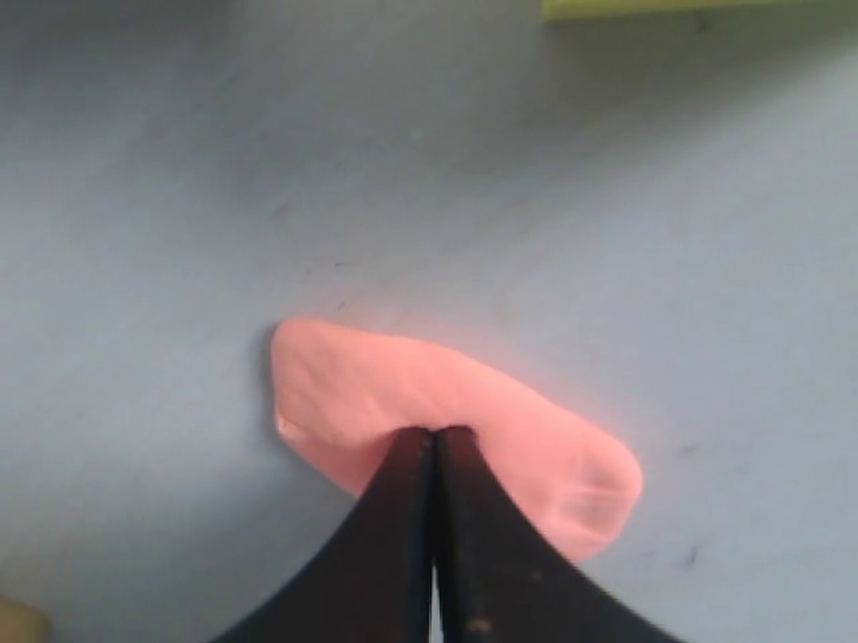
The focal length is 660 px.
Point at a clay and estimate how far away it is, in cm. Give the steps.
Position in the image: (350, 385)
Endpoints: (274, 382), (639, 494)
Apparent size = √((639 - 274)² + (494 - 382)²) = 382 px
Actual size ≈ 7.0 cm
Distance from the camera = focal length · actual size / apparent size = 660 · 7.0 / 382 = 12.1 cm
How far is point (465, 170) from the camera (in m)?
0.111
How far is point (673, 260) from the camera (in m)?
0.112
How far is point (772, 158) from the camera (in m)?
0.105
